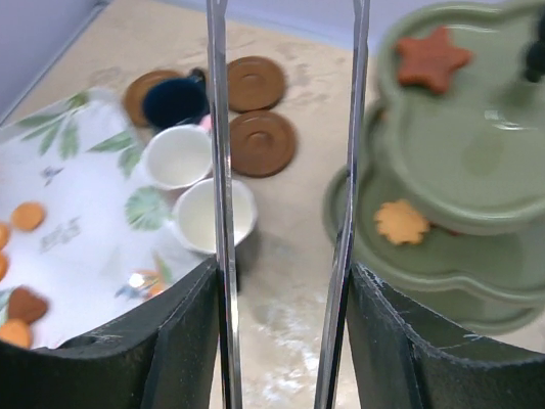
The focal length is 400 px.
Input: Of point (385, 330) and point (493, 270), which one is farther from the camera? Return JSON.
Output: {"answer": "point (493, 270)"}
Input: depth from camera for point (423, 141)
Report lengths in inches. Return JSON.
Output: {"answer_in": 10.2}
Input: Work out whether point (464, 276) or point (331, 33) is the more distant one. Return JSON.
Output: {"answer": "point (331, 33)"}
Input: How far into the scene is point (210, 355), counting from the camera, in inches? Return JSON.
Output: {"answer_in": 4.6}
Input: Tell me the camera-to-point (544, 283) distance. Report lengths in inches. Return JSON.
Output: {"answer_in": 12.5}
